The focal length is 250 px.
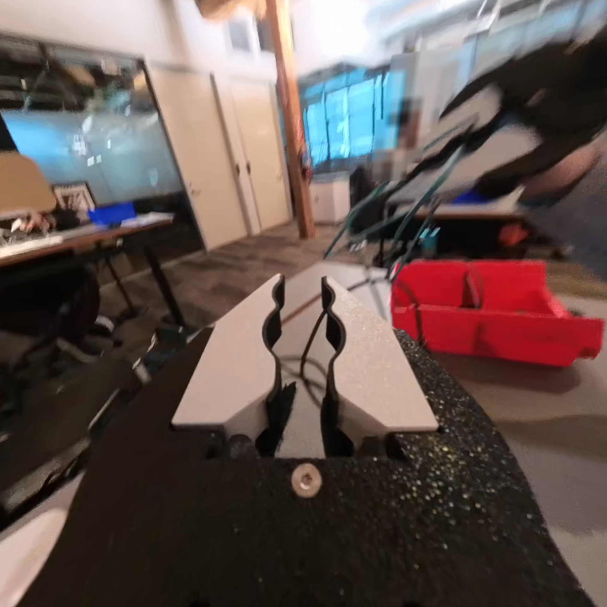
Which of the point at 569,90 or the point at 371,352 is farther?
the point at 569,90

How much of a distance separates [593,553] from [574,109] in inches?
14.46

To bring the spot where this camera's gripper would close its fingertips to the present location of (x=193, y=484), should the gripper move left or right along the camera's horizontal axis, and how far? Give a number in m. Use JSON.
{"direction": "left", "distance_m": 0.021}

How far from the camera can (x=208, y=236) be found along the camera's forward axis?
419.0 centimetres

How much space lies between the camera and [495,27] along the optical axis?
4.374 metres

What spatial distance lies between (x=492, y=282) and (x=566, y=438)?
1.059 ft

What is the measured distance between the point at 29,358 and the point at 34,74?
2772 millimetres

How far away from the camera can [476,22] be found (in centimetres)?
446.0

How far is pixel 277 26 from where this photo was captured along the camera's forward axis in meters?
2.873

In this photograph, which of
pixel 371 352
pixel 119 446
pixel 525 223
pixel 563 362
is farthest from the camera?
pixel 525 223

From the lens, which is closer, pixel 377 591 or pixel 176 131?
pixel 377 591

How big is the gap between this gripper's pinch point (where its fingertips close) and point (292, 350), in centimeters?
40.0

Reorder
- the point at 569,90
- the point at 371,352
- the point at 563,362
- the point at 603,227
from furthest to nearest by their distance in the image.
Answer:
1. the point at 563,362
2. the point at 603,227
3. the point at 569,90
4. the point at 371,352

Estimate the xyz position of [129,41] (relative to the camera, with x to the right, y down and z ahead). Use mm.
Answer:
(-1978, -2978, 2899)

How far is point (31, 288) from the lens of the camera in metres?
1.344

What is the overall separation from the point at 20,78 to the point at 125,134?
85.8 cm

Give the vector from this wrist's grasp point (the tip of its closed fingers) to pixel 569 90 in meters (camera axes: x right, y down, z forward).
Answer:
(0.180, -0.129, 0.020)

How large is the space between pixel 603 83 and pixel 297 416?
44.2 centimetres

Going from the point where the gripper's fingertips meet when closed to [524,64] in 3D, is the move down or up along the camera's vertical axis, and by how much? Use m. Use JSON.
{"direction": "up", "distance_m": 0.157}

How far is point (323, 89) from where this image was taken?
15.624 feet

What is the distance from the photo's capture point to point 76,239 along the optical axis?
1.232 meters

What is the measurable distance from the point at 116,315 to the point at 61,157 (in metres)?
1.846

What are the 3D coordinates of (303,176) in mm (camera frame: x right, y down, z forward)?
(-2, -1798, 3617)

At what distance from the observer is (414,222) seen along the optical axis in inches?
77.46

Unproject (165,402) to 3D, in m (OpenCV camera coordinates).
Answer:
(-0.037, 0.026, 0.068)

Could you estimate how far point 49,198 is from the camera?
1.158 m

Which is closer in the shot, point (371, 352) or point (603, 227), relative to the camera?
point (371, 352)
